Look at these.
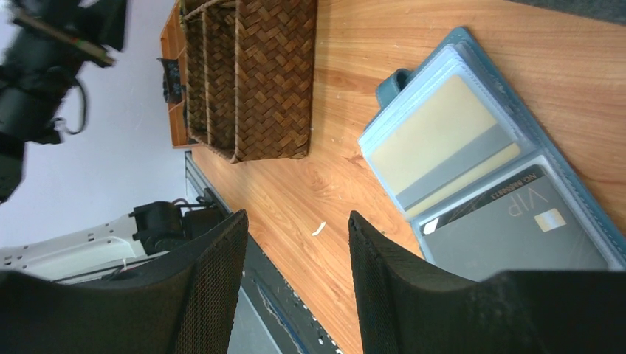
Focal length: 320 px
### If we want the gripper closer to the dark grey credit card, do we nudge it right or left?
Right

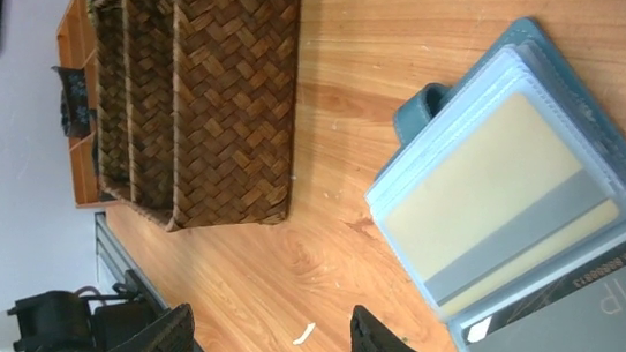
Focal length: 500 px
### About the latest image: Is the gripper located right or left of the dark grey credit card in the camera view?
Left

